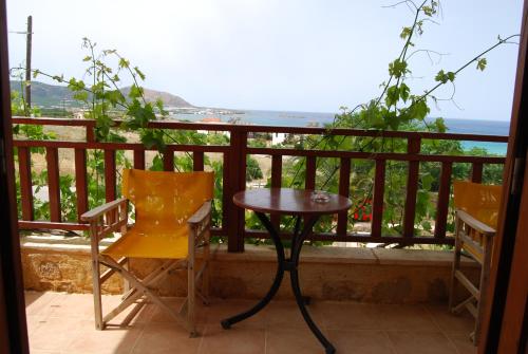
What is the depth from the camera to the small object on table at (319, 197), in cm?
253.3
